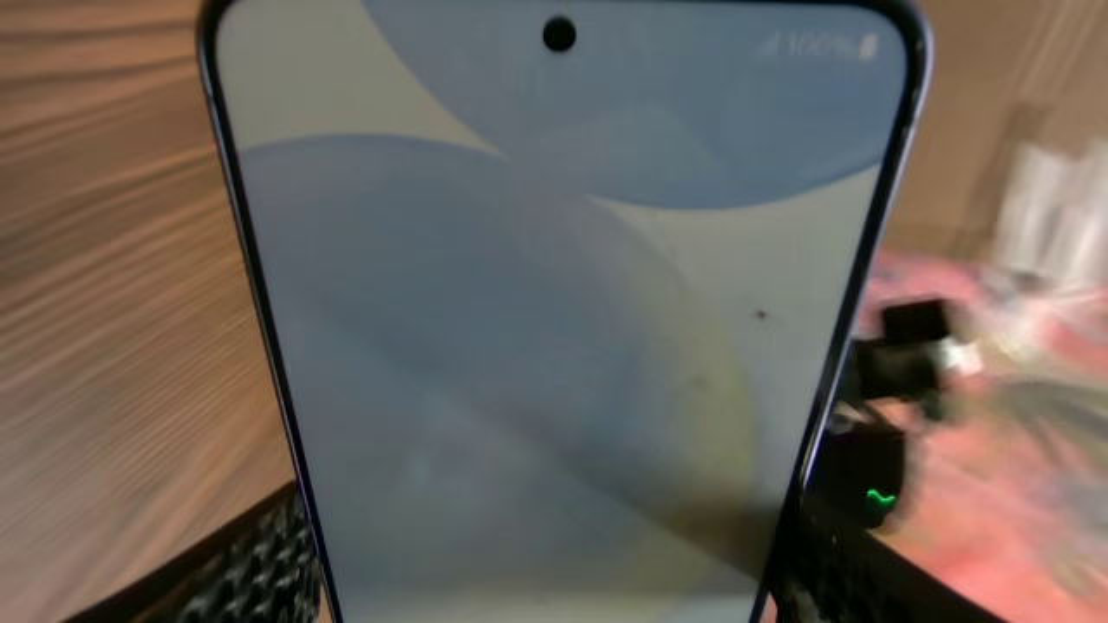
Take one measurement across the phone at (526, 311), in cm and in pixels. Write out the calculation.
Physical size ≈ 7.3 cm
Endpoints: (258, 311), (854, 311)
Size in the image = 854 - 258 = 596 px
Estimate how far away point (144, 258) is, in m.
0.166
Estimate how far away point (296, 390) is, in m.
0.074
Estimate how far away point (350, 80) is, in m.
0.058
